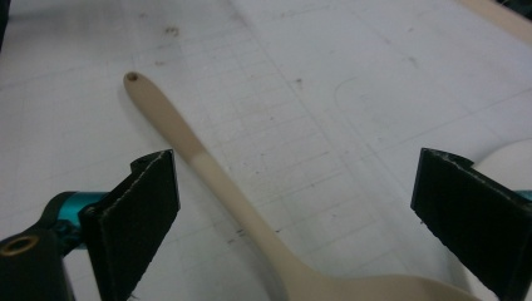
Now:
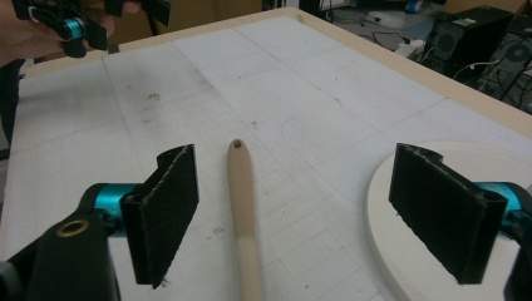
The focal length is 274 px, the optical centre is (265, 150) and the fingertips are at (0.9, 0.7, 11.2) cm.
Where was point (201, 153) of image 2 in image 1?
[226, 117]
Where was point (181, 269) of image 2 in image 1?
[191, 282]
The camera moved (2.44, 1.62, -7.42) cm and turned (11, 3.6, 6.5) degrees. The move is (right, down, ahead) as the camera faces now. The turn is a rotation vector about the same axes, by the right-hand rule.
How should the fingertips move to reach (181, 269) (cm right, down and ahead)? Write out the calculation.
Same point in image 1: (191, 282)
Lens distortion: small
With the camera's turn undone = (191, 282) rotated by (-11, -3.6, -6.5) degrees = (182, 368)
Disparity in y = 368 - 269 = 99 px
Pixels from centre = 368 - 150 = 218 px
Depth = (focal length × move down - pixels from centre × move ahead) / disparity = (274 × 1.62 - 218 × (-7.42)) / 99 = (443.88 - (-1617.56)) / 99 = 2061.44 / 99 = 20.8 cm
Right of the camera = (x - centre x) × depth / focal length = (181 - 265) × 20.8 / 274 = -6.4 cm
Down from the camera = (y - centre y) × depth / focal length = (269 - 150) × 20.8 / 274 = 9.0 cm
From the fingertips = (right, down, depth) - fingertips = (-6.4, 9.0, 20.8) - (0.9, 0.7, 11.2) = (-7.3, 8.3, 9.6) cm
Between the fingers? no
